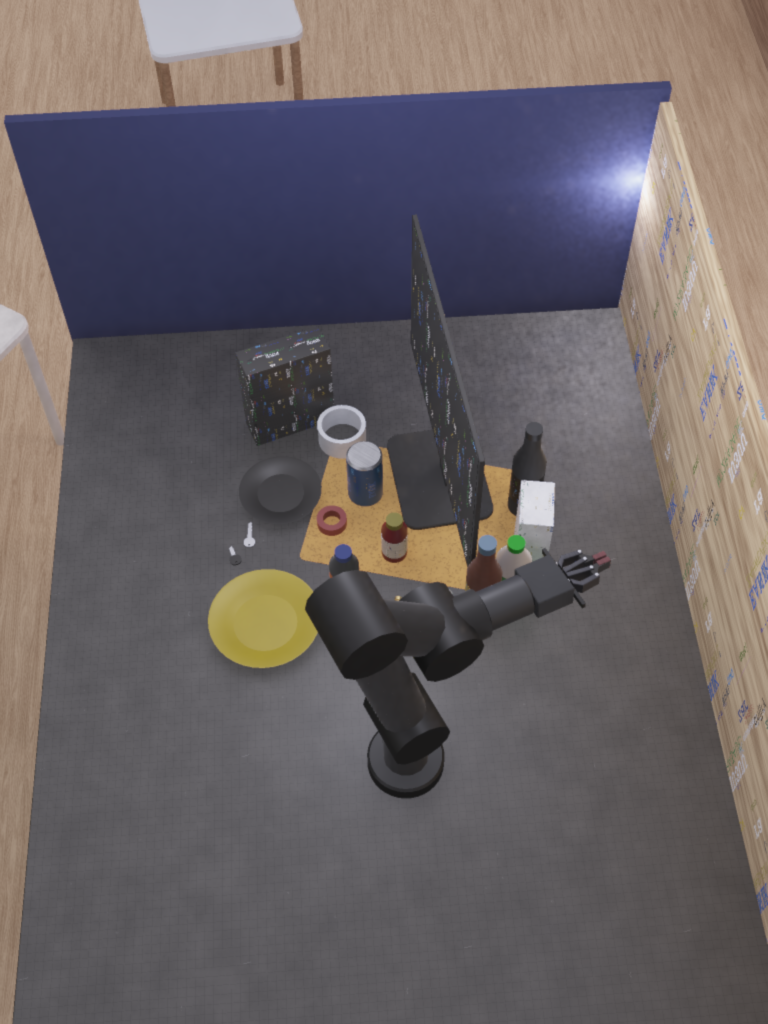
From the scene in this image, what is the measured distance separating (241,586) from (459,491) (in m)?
0.43

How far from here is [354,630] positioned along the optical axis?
1.60 m

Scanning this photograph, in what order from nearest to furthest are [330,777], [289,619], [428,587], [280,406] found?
[428,587] → [330,777] → [289,619] → [280,406]

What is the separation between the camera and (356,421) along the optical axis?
2.48 meters

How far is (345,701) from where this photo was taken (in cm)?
217.6

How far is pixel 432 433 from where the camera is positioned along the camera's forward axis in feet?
8.14

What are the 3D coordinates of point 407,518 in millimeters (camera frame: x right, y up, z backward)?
(43, -12, -2370)

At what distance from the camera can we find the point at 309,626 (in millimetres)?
2240

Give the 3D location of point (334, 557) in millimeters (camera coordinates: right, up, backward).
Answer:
(-85, -78, -2201)

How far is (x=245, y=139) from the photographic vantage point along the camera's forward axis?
228.0 cm

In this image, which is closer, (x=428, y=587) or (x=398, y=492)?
(x=428, y=587)

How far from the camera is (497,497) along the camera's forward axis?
2.41m

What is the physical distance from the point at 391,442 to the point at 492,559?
457mm

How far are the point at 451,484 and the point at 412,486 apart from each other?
0.542 ft

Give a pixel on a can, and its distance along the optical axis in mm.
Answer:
(364, 473), 2305 mm

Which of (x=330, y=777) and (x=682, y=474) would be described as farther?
(x=682, y=474)

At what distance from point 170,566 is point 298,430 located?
37.6cm

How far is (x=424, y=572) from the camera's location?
7.599ft
